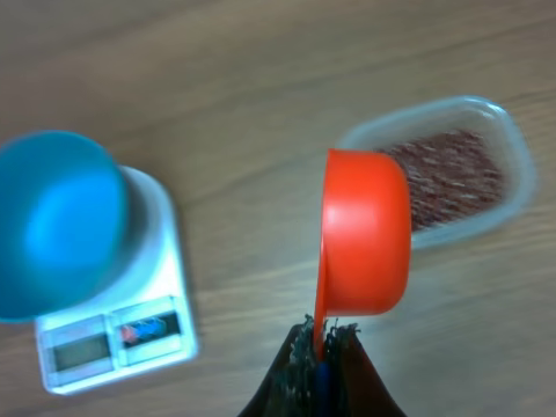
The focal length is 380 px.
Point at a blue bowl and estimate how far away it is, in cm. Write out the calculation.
Pixel: (45, 190)
Opposite edges: (46, 132), (46, 313)
Size in the image = 313 - 132 = 181 px
True size: about 16.4 cm
Distance = focal length * true size / size in the image = 380 * 16.4 / 181 = 34.4 cm
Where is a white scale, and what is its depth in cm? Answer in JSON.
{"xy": [122, 335], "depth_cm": 36.8}
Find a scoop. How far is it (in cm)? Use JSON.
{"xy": [366, 227], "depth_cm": 9.5}
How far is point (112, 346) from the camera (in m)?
0.368
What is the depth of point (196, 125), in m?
0.444
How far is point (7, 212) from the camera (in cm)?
36.4
